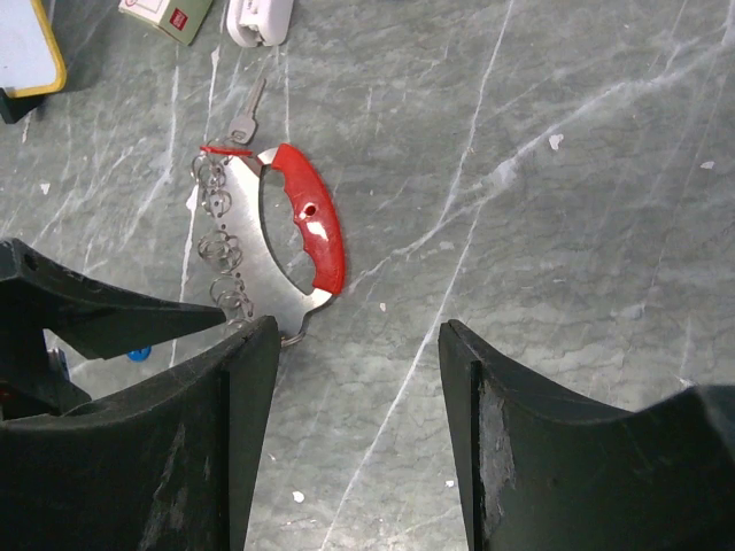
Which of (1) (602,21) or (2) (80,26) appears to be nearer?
(1) (602,21)

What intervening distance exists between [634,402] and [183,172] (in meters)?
0.34

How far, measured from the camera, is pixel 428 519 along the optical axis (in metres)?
0.25

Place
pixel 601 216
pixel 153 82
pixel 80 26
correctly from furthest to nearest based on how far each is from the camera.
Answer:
pixel 80 26 → pixel 153 82 → pixel 601 216

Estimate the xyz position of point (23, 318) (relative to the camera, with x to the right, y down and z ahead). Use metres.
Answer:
(-0.153, 0.020, 0.194)

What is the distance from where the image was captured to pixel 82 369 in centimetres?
36.4

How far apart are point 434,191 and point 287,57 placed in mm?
162

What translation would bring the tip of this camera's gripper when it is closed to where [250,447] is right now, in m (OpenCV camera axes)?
(-0.029, 0.028, -0.034)

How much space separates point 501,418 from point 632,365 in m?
0.19

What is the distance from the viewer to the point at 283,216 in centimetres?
31.9

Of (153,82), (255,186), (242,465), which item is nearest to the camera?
(242,465)

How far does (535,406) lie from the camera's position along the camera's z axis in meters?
0.07

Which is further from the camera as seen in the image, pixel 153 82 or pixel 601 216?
pixel 153 82

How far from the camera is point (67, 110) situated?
1.381ft

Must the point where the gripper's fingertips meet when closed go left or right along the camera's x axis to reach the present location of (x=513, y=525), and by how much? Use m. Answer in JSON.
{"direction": "right", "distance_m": 0.027}

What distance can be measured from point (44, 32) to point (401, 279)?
1.199 ft

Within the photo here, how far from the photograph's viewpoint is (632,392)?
229 mm

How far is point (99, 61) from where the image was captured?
415 millimetres

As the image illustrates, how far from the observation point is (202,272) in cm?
33.6

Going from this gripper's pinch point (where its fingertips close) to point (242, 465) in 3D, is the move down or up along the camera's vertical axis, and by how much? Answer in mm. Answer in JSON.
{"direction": "down", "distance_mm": 30}

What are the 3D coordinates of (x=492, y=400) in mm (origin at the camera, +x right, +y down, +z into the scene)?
(22, 24, 86)

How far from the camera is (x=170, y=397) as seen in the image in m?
0.08

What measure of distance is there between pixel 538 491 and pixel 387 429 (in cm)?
21.5

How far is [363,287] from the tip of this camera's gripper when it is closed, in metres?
0.14

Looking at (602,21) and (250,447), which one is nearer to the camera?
(250,447)

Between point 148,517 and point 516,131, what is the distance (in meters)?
0.27

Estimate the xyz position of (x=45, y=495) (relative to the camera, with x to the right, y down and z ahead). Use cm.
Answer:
(-3.5, 2.3, 4.7)
